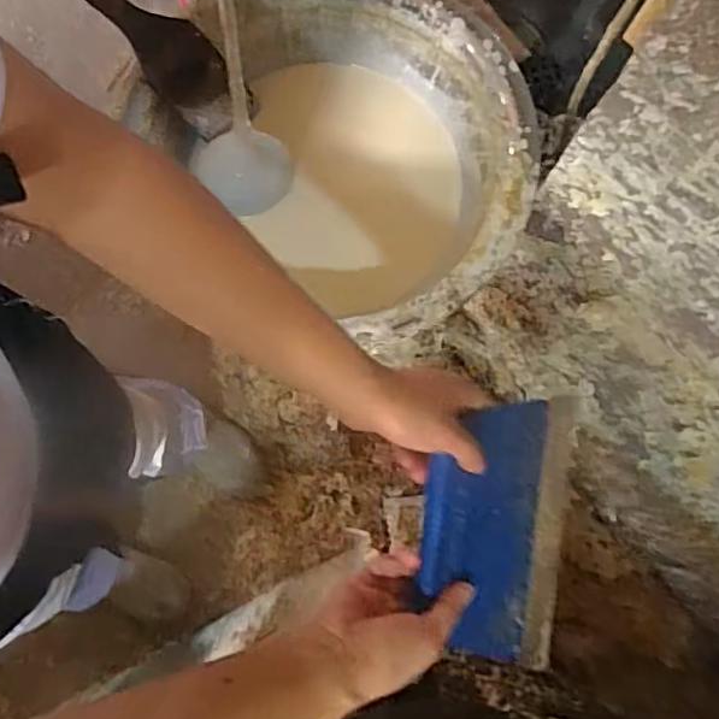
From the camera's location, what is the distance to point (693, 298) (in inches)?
21.35

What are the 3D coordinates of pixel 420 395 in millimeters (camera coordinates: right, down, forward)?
(38, 19, 452)

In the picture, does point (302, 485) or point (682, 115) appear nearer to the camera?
point (682, 115)

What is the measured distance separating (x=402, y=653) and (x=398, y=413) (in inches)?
5.55

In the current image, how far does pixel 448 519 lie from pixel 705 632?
0.781 m

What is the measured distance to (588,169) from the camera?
53.0cm

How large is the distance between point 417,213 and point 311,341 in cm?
39.1

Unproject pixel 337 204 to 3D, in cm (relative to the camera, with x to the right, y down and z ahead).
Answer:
(-2.7, -18.6, 77.1)

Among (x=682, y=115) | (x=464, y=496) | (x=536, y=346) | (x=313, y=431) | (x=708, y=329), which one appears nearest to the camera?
(x=682, y=115)

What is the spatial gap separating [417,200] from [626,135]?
308 millimetres

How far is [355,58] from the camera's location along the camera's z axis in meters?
0.777

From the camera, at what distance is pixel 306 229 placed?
742 mm

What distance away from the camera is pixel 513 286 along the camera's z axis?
835 mm

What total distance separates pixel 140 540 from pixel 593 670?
0.729 m

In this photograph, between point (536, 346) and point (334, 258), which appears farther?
point (536, 346)

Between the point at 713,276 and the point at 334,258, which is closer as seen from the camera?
the point at 713,276

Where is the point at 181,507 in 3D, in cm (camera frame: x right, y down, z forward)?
(-32.1, 25.0, 123.2)

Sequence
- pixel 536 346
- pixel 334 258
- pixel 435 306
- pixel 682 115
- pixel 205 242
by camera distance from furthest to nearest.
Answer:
pixel 536 346 > pixel 334 258 > pixel 435 306 > pixel 682 115 > pixel 205 242

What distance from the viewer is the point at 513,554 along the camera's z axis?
522 millimetres

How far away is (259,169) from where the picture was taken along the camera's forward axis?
0.720 metres

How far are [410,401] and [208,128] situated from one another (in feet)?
1.469

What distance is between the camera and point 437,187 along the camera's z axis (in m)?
0.747

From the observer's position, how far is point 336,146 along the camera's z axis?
752 mm
